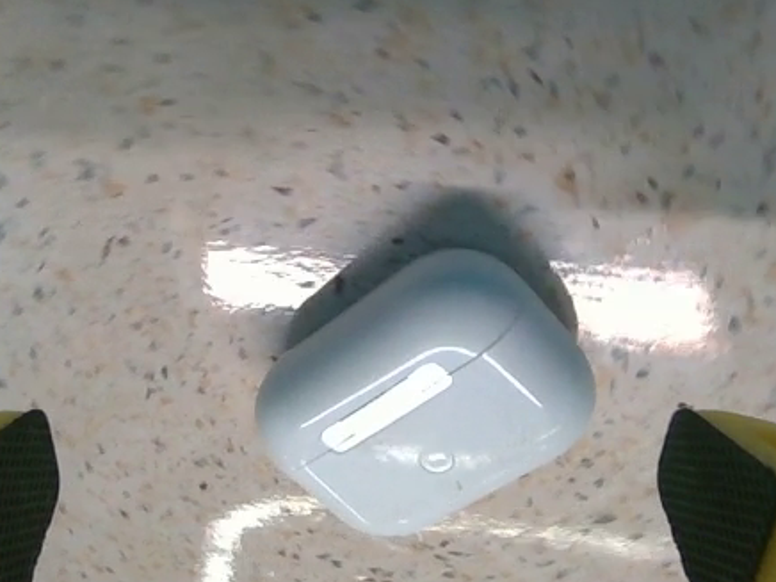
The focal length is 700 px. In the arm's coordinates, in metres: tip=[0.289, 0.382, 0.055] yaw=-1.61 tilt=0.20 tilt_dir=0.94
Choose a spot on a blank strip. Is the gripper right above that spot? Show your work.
Blank strip: pixel (388, 408)
Spot straight below the gripper: (380, 343)
Gap right in the image ≈ 0.001 m
Gap up in the image ≈ -0.012 m
Image right, in the arm's axes = (cos(yaw), sin(yaw)) = (cos(-1.61), sin(-1.61)) = (-0.039, -0.999)
Image up, in the arm's axes = (-sin(yaw), cos(yaw)) = (0.999, -0.039)
Move = gap right × image right + gap up × image up = 0.001 × (-0.039, -0.999) + (-0.012) × (0.999, -0.039) = (-0.012, -0.001) m
Goal = tip + move = (0.289, 0.382) + (-0.012, -0.001) = (0.277, 0.381) m
Distance to move = √((-0.012)² + (-0.001)²) = 0.012 m
Lined up (within 0.02 m)? 0.012 < 0.02, so yes
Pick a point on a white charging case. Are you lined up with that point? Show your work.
White charging case: pixel (424, 390)
Spot straight below the gripper: (380, 343)
Gap right in the image ≈ 0.007 m
Gap up in the image ≈ -0.009 m
Image right, in the arm's axes = (cos(yaw), sin(yaw)) = (cos(-1.61), sin(-1.61)) = (-0.039, -0.999)
Image up, in the arm's axes = (-sin(yaw), cos(yaw)) = (0.999, -0.039)
Move = gap right × image right + gap up × image up = 0.007 × (-0.039, -0.999) + (-0.009) × (0.999, -0.039) = (-0.009, -0.007) m
Goal = tip + move = (0.289, 0.382) + (-0.009, -0.007) = (0.280, 0.375) m
Distance to move = √((-0.009)² + (-0.007)²) = 0.011 m
Lined up (within 0.02 m)? 0.011 < 0.02, so yes
